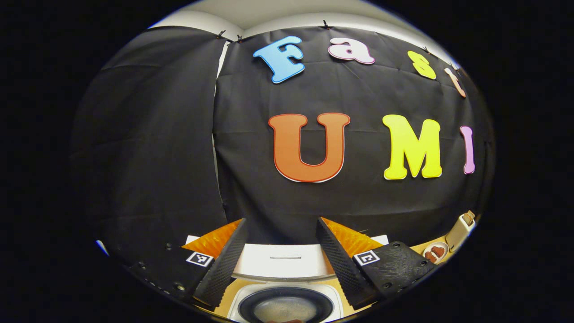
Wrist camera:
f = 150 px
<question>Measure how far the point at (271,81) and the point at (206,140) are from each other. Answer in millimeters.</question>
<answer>About 422 millimeters</answer>
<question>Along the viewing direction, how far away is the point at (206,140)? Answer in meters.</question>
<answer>About 0.564 meters</answer>
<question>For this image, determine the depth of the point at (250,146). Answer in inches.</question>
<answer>About 23.1 inches</answer>
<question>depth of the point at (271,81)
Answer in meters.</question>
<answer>About 0.554 meters</answer>
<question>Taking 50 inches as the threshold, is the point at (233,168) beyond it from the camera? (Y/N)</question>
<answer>N</answer>
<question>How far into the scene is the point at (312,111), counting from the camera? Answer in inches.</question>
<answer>About 20.7 inches</answer>
